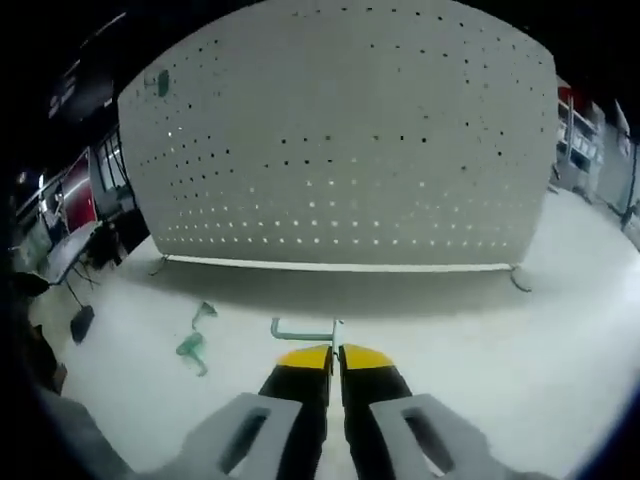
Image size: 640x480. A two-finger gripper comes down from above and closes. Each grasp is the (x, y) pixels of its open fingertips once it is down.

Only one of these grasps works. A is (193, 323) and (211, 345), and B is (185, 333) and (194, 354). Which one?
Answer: B

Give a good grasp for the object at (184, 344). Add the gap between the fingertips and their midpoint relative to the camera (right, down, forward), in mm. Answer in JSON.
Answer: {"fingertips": [[181, 337], [199, 358]], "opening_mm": 50, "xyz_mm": [-175, 124, 192]}

